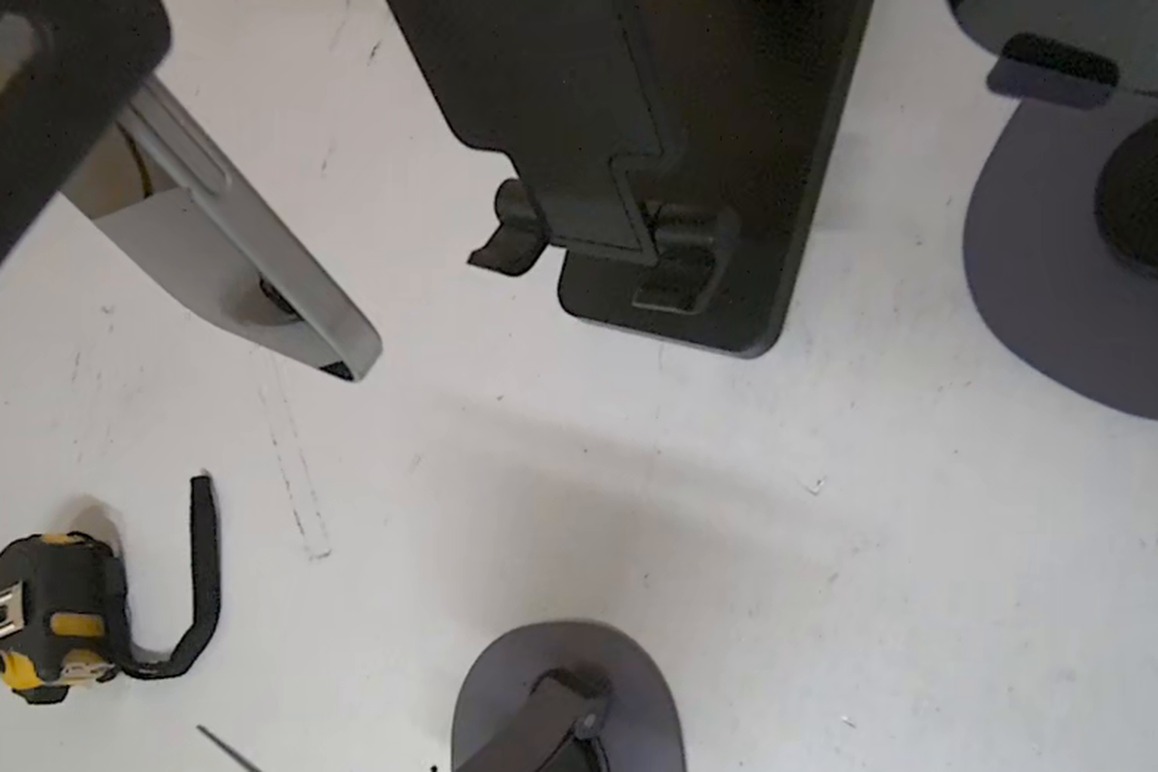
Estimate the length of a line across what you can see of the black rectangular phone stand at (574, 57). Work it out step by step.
Physical size ≈ 11.2 cm
Endpoints: (390, 12), (837, 122)
Size in the image = √((837 - 390)² + (122 - 12)²) = 460 px
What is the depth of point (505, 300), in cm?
31.5
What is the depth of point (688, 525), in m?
0.268
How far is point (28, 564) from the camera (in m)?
0.416
